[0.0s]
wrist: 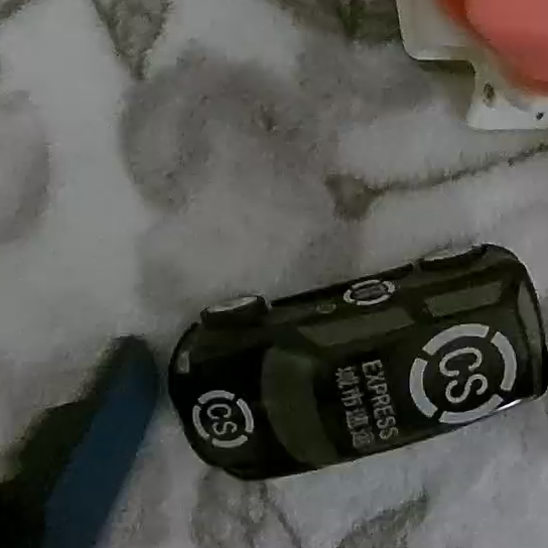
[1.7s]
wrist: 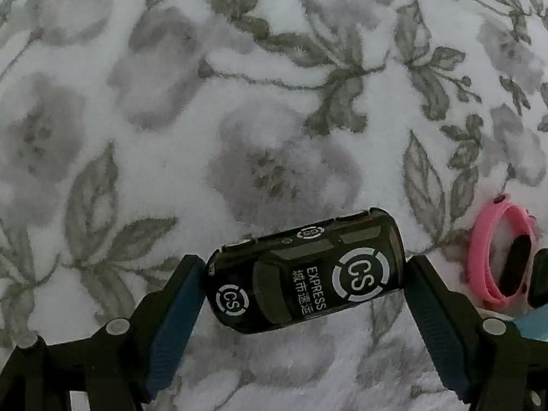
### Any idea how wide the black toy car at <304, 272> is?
3.1 cm

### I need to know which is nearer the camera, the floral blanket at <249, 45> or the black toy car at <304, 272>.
the black toy car

